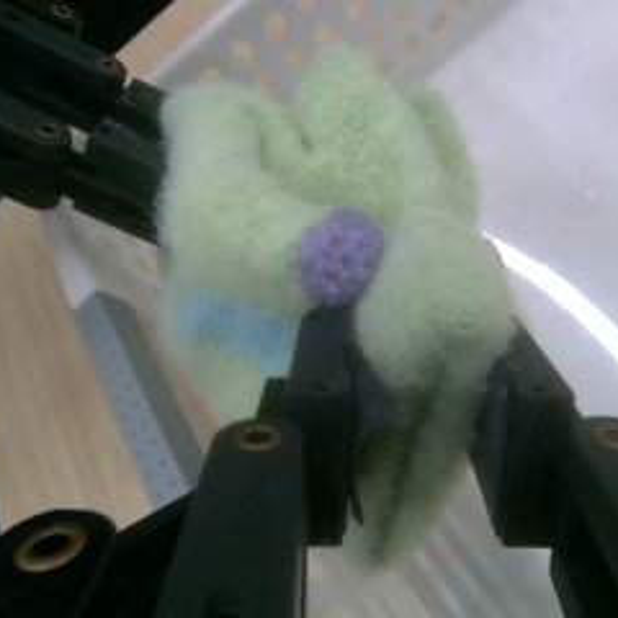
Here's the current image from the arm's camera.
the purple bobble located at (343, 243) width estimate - 1.6cm
